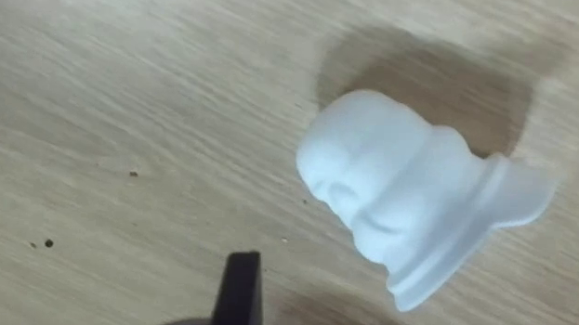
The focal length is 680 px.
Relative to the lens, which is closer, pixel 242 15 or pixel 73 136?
pixel 242 15

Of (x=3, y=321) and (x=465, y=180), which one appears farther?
(x=3, y=321)

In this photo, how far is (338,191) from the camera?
0.850 ft

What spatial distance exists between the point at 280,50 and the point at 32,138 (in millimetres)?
148

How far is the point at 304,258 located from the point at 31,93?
0.158 m

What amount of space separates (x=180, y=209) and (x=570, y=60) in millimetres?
204

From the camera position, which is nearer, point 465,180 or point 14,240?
point 465,180

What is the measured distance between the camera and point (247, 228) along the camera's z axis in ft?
1.169

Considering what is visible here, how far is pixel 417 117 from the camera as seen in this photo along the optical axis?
0.269 m

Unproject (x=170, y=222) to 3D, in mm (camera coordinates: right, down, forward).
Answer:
(-64, 32, 368)

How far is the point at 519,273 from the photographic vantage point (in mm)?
329

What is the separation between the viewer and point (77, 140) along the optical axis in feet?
1.138

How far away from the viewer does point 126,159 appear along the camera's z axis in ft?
1.138

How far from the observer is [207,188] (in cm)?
34.5

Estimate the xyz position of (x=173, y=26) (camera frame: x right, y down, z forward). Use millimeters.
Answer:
(-48, -57, 291)

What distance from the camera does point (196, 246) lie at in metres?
0.376

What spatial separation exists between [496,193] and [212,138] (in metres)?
0.139

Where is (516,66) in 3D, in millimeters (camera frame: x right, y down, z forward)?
(88, -37, 263)

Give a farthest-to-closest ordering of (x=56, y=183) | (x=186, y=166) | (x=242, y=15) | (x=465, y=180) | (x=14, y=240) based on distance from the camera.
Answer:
(x=14, y=240) → (x=56, y=183) → (x=186, y=166) → (x=242, y=15) → (x=465, y=180)

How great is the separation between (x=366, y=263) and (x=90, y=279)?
17.6cm

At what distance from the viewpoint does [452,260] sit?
23.9 cm

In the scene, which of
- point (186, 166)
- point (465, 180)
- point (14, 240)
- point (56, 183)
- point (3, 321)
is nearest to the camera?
point (465, 180)

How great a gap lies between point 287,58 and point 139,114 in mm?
82
